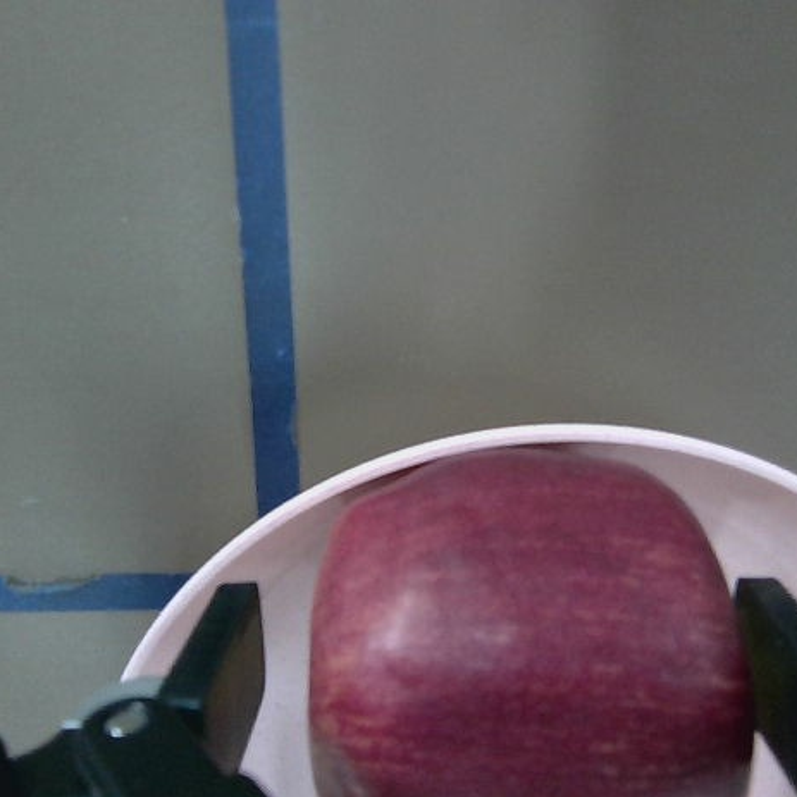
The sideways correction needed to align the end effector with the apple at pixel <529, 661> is 0.2 cm to the right.
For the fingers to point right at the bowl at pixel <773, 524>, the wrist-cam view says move up.
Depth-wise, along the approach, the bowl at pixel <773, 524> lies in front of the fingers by 1.5 cm.
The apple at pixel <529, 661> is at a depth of 10.9 cm.
